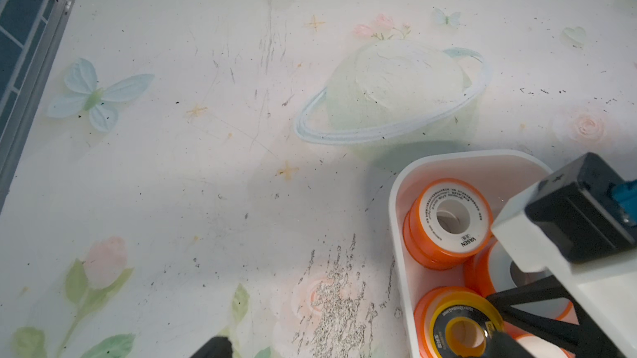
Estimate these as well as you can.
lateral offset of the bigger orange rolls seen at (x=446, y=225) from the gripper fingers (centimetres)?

Right: 8.7 centimetres.

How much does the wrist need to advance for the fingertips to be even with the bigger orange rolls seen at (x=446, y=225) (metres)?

0.163 metres.

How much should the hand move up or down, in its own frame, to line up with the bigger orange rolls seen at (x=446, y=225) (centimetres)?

Down: 7.4 centimetres.

